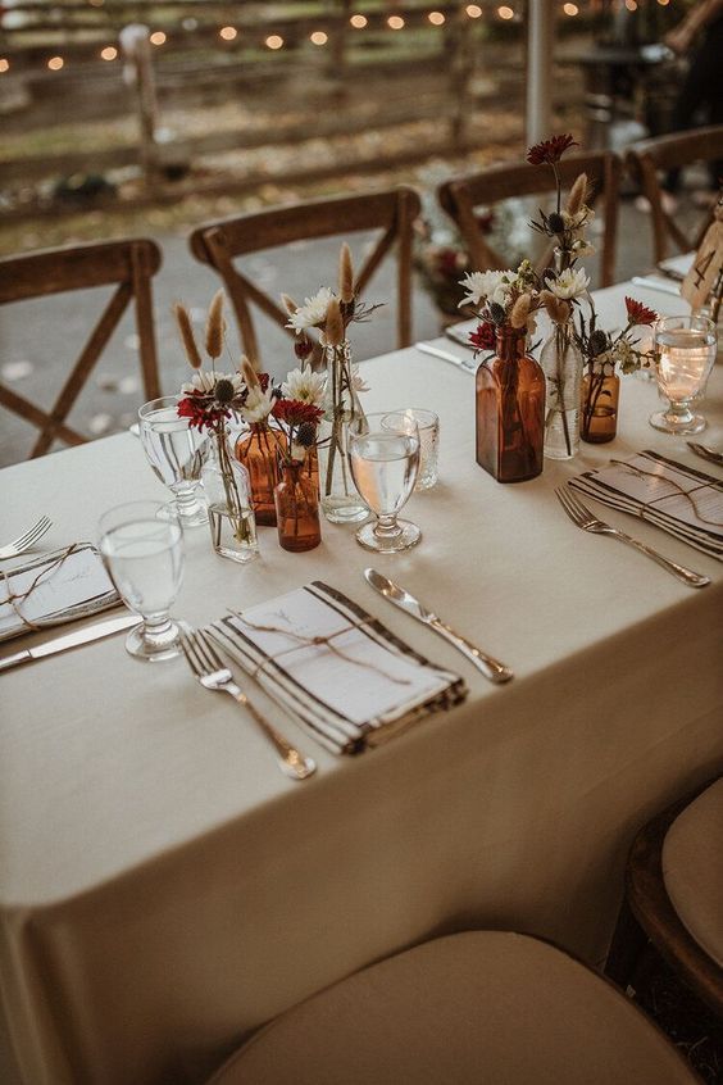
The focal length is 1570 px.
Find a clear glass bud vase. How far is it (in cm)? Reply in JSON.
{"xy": [339, 440], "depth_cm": 162.8}
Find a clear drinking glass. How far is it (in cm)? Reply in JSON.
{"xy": [145, 572], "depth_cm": 134.7}
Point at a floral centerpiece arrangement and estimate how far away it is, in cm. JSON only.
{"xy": [563, 299], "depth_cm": 160.2}
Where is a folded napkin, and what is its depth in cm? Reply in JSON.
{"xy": [336, 668], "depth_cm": 136.5}
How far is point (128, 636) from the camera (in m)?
1.44
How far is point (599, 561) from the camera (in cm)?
150.7
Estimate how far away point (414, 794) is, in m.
1.32
